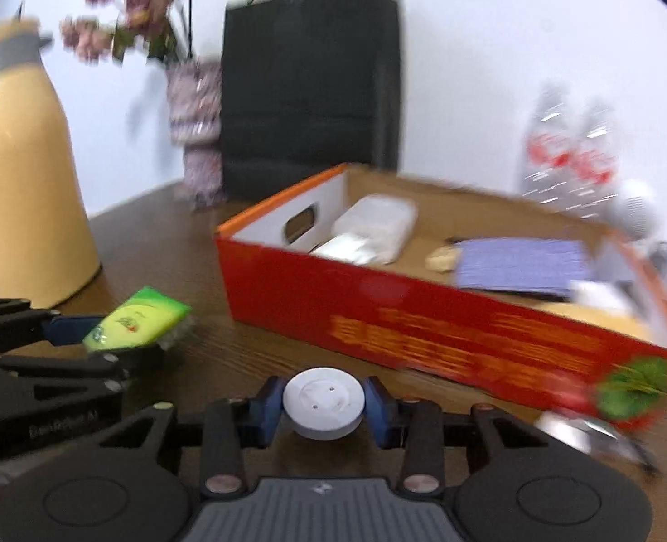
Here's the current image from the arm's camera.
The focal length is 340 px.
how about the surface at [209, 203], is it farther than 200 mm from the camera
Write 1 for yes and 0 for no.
1

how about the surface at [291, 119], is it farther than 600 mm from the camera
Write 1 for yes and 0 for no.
0

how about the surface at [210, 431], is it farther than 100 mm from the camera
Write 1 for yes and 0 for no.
0

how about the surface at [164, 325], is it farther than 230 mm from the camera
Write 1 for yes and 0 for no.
0

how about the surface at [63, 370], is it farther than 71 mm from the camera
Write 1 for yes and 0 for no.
1

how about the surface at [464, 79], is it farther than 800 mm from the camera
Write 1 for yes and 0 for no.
0

